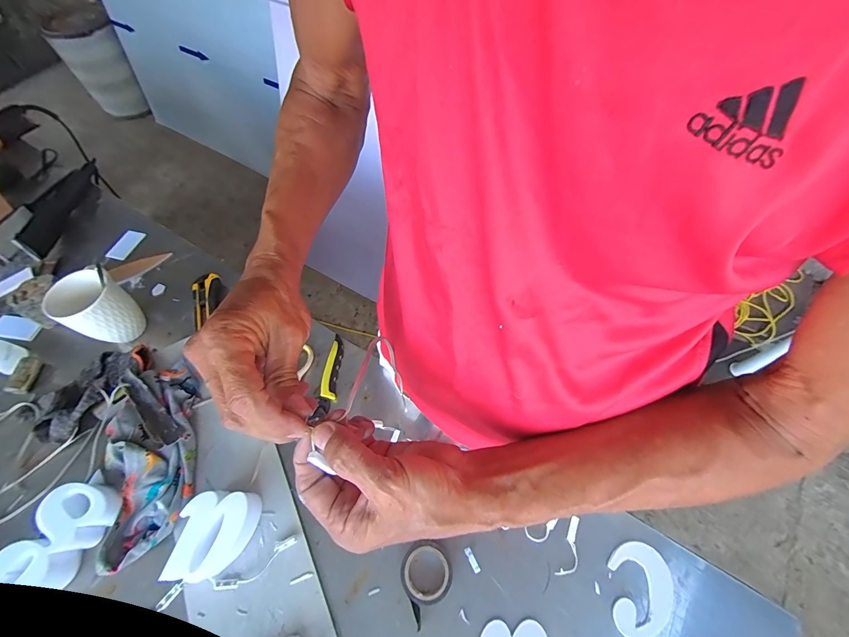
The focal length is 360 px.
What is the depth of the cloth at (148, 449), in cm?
46.9
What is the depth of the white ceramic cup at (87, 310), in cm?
54.2
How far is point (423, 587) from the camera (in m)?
0.382
